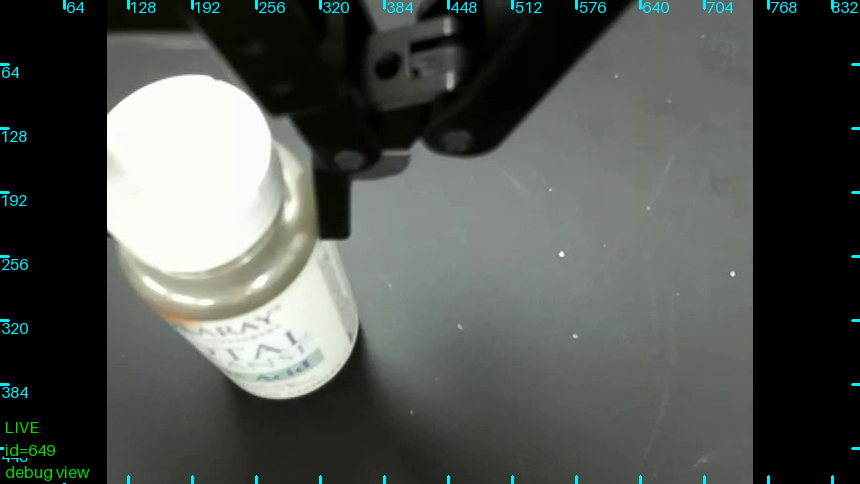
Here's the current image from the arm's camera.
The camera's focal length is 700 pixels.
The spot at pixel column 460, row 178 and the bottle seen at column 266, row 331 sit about 12.4 centimeters from each other.
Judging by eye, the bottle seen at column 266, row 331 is 17.3 centimeters from the camera.
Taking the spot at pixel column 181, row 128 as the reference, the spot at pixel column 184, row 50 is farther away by 16.6 centimeters.
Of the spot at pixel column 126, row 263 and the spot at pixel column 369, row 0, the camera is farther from the spot at pixel column 369, row 0.
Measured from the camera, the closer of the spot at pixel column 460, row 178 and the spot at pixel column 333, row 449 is the spot at pixel column 333, row 449.
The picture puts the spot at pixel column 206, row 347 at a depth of 18.2 centimeters.
